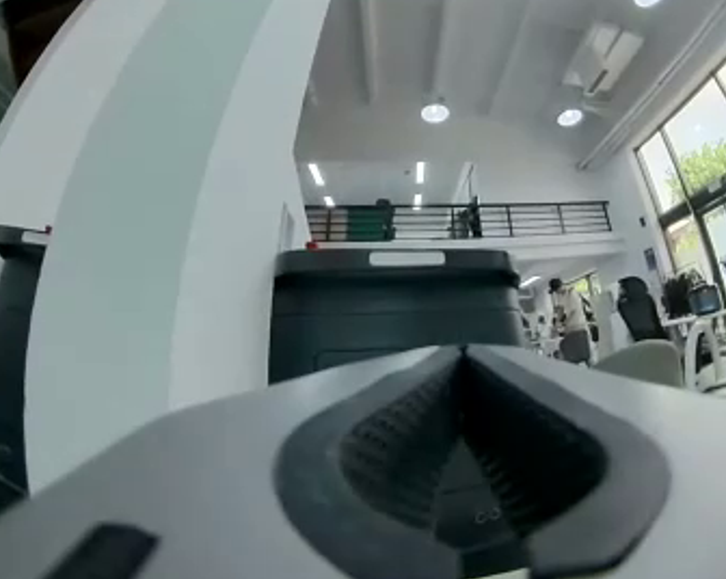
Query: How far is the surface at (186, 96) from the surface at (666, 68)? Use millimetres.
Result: Close to 6040 mm.
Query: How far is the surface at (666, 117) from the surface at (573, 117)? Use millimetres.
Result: Close to 1804 mm.
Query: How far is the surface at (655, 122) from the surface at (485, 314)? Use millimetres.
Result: Close to 6546 mm.
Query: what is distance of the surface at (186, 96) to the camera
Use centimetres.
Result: Approximately 34.3 cm.
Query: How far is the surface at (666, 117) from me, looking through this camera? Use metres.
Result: Maybe 3.536 m.
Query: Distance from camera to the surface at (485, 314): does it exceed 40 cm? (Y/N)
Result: Y.
